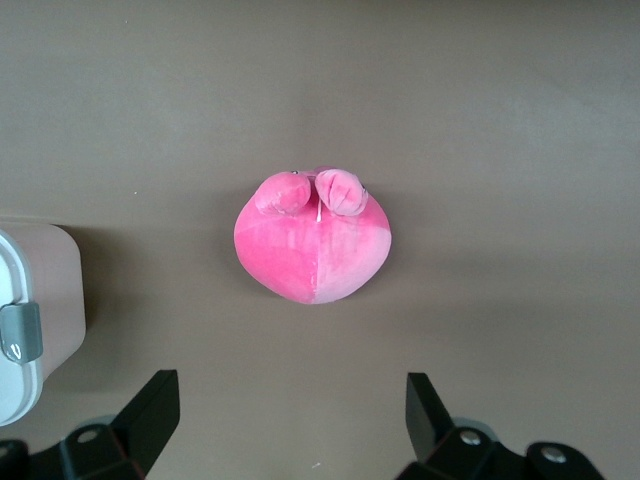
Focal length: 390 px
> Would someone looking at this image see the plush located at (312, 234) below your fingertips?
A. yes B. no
B
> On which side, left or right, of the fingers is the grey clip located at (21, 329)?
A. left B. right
A
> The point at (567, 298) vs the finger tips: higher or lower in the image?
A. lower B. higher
B
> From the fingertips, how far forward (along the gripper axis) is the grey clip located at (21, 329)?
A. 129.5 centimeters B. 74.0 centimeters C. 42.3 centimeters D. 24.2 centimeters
D
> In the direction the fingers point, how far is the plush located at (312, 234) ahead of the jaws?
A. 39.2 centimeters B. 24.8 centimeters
B
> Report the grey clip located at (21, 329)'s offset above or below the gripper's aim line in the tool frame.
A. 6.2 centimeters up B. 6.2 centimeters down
B
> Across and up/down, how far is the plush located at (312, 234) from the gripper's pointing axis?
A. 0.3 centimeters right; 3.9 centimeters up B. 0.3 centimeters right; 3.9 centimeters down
A
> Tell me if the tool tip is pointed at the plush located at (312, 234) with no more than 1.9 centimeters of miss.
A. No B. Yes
A
